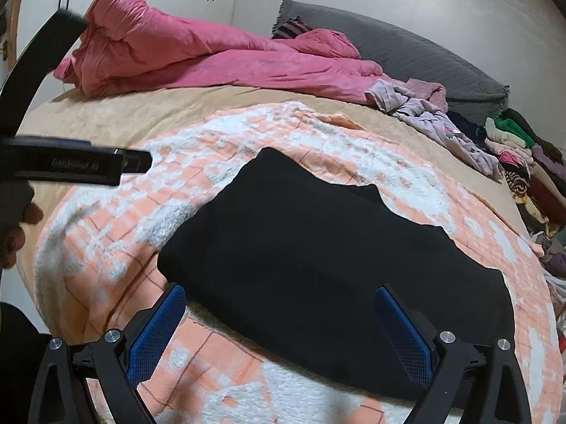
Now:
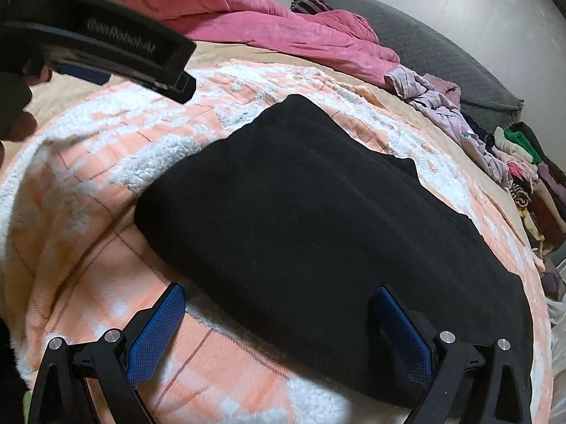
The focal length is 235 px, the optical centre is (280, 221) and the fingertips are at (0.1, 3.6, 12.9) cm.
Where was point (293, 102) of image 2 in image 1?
[263, 156]
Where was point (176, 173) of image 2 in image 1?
[182, 231]
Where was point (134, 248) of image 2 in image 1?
[158, 284]
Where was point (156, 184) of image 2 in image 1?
[169, 241]
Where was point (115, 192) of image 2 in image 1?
[141, 248]
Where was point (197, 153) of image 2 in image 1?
[195, 214]
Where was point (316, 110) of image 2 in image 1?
[285, 159]
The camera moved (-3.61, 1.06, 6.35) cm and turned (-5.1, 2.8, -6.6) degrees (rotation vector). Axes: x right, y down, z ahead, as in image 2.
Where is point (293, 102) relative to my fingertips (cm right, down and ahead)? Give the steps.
In image 1: (263, 156)
Lens distortion: large, but it mostly cancels out here
Without the rotation = (263, 156) rotated by (5.1, -2.8, 6.6) degrees = (260, 130)
Disparity in x = 260 − 293 = -33 px
Pixels from centre = 260 − 280 = -20 px
Depth = (focal length × move right − pixels from centre × move ahead) ÷ disparity = (235 × (-3.61) − (-20) × 6.35) ÷ (-33) = (-848.35 − (-127)) ÷ (-33) = -721.35 ÷ (-33) = 21.9 cm
Right of the camera ≈ 1.3 cm
Down from the camera ≈ -12.3 cm
From the fingertips = (right, down, depth) − fingertips = (1.3, -12.3, 21.9) − (0.1, 3.6, 12.9) = (1.2, -15.9, 9.0) cm
Would the fingertips close on that exact spot? no
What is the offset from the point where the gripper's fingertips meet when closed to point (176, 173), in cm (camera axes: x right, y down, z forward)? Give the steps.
In image 1: (182, 231)
Lens distortion: too large to triangulate
Depth by eye ≈ 12.0 cm
Right of the camera ≈ -5.8 cm
Down from the camera ≈ -2.7 cm
From the fingertips = (right, down, depth) − fingertips = (-5.8, -2.7, 12.0) − (0.1, 3.6, 12.9) = (-5.9, -6.3, -0.9) cm
Would the fingertips close on that exact spot? no
